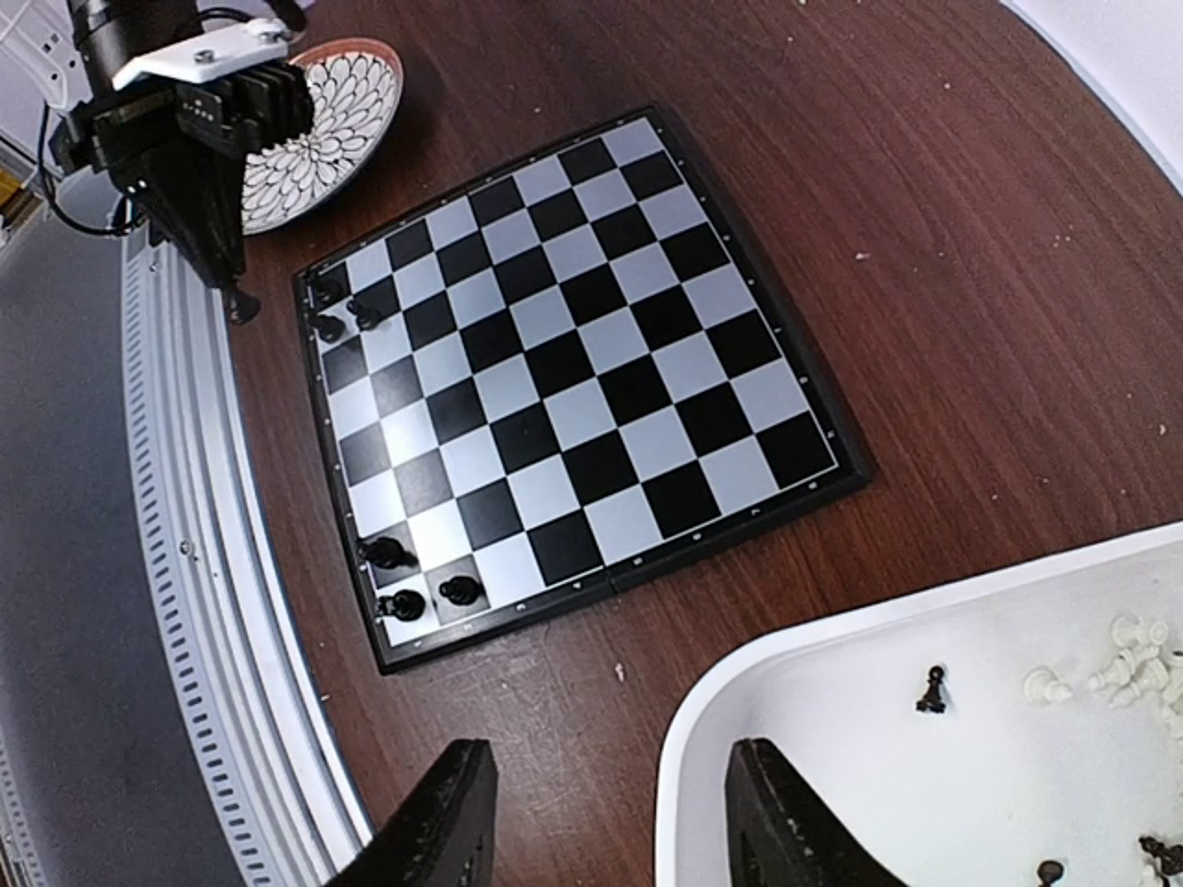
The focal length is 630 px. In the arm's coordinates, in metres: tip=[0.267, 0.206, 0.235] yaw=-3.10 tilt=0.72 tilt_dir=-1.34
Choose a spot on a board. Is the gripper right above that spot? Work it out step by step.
Board: pixel (585, 401)
Spot straight below the gripper: (683, 668)
Gap right in the image ≈ -0.045 m
Gap up in the image ≈ 0.140 m
Image right, in the arm's axes = (cos(yaw), sin(yaw)) = (cos(-3.10), sin(-3.10)) = (-0.999, -0.042)
Image up, in the arm's axes = (-sin(yaw), cos(yaw)) = (0.042, -0.999)
Move = gap right × image right + gap up × image up = -0.045 × (-0.999, -0.042) + 0.140 × (0.042, -0.999) = (0.051, -0.138) m
New position = tip + move = (0.267, 0.206) + (0.051, -0.138) = (0.318, 0.068) m
Distance to move = √(0.051² + (-0.138)²) = 0.147 m
Lined up (within 0.02 m)? 0.147 ≥ 0.02, so no
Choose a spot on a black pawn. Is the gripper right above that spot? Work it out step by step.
Black pawn: pixel (383, 553)
Spot straight below the gripper: (683, 668)
Gap right in the image ≈ -0.159 m
Gap up in the image ≈ 0.061 m
Image right, in the arm's axes = (cos(yaw), sin(yaw)) = (cos(-3.10), sin(-3.10)) = (-0.999, -0.042)
Image up, in the arm's axes = (-sin(yaw), cos(yaw)) = (0.042, -0.999)
Move = gap right × image right + gap up × image up = -0.159 × (-0.999, -0.042) + 0.061 × (0.042, -0.999) = (0.161, -0.054) m
New position = tip + move = (0.267, 0.206) + (0.161, -0.054) = (0.428, 0.152) m
Distance to move = √(0.161² + (-0.054)²) = 0.170 m
Lined up (within 0.02 m)? 0.170 ≥ 0.02, so no
